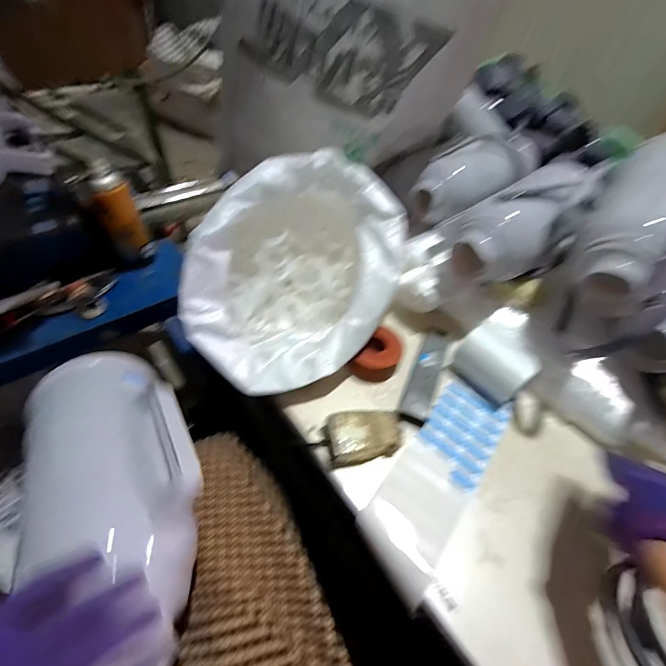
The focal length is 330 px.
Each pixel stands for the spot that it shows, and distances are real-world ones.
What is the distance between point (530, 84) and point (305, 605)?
1.937 meters

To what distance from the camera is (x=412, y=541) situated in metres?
0.423

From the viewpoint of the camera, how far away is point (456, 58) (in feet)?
2.399

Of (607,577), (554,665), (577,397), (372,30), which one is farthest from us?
(372,30)

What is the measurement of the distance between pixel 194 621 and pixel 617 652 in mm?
479

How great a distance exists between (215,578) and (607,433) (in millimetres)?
590

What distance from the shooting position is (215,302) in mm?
529

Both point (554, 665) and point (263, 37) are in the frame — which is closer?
point (554, 665)

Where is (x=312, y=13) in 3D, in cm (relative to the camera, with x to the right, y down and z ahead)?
(-3.7, -56.7, 58.0)

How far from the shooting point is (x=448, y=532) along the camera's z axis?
43.3cm

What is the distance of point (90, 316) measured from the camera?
0.530 m

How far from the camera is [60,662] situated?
0.733 ft

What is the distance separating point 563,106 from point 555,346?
4.176ft

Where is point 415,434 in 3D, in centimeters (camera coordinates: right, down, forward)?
(13.0, 16.0, 51.7)

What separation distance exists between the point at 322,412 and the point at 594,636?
0.421 metres

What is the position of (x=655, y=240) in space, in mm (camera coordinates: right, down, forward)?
(427, -123, 434)

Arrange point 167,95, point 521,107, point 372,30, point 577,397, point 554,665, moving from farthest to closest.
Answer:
point 167,95, point 521,107, point 372,30, point 577,397, point 554,665

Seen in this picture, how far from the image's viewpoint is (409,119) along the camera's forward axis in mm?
775

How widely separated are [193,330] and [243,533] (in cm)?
28.7

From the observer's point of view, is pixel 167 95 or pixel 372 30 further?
pixel 167 95

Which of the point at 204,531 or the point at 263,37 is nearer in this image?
the point at 204,531

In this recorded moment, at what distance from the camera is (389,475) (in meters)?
0.468

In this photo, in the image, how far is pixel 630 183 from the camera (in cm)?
51.4
